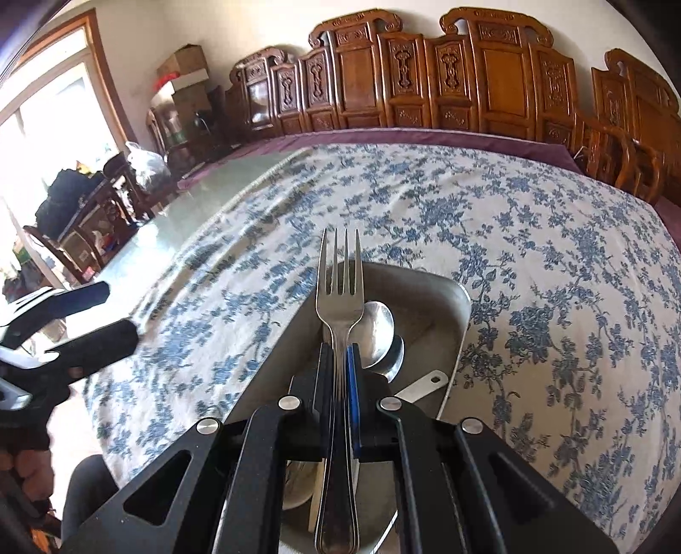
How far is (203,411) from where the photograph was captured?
0.205 meters

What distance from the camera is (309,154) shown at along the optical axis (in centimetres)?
61.3

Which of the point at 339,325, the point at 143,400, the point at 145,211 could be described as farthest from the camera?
the point at 145,211

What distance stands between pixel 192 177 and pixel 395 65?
48.93 inches

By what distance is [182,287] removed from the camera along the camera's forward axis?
347mm

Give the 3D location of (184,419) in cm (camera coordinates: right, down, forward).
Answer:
(-15.3, 13.0, 20.2)

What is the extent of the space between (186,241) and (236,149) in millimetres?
1378

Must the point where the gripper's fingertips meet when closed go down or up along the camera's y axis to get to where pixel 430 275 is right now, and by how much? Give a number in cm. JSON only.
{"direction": "up", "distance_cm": 4.6}

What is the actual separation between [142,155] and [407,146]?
184.7 centimetres

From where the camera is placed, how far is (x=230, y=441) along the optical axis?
0.218 feet

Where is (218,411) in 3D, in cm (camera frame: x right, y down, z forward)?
(-11.2, 11.5, 20.6)

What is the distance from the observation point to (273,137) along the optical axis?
1.438 meters

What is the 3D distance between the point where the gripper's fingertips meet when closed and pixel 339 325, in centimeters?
1.9

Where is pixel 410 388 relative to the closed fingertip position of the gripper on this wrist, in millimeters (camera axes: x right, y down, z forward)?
(49, 34, 41)

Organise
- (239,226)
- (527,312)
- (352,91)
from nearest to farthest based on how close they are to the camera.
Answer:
(527,312) < (239,226) < (352,91)

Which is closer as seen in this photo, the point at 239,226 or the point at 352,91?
the point at 239,226

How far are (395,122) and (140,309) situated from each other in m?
1.234

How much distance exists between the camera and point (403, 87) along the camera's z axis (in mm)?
918

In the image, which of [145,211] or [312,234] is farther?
[145,211]

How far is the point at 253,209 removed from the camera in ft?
1.528

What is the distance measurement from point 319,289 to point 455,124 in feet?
3.832

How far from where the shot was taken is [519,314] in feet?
0.670

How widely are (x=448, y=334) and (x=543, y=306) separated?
0.364ft

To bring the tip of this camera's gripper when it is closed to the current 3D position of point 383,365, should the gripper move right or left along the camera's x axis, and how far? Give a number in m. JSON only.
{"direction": "right", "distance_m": 0.029}

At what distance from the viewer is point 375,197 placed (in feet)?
1.281

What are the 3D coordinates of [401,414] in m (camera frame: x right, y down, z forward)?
(0.019, 0.039, 0.072)

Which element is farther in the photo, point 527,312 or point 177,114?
point 177,114
